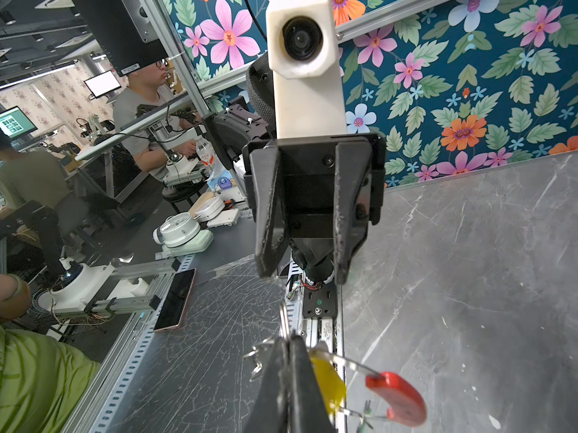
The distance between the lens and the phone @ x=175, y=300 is 25.5 inches.
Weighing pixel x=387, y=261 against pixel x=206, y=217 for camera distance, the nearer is pixel x=387, y=261.
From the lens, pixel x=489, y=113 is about 23.6 inches away.
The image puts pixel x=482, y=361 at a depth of 14.2 inches.
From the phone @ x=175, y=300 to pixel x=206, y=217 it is 10.6 inches.
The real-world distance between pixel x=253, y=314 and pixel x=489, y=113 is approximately 28.6 inches.
